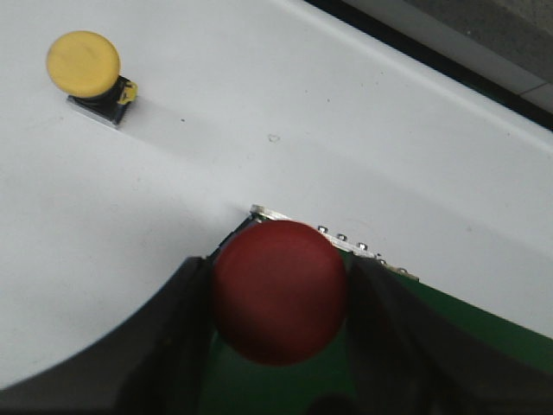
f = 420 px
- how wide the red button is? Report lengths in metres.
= 0.036
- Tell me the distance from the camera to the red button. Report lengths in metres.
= 0.110
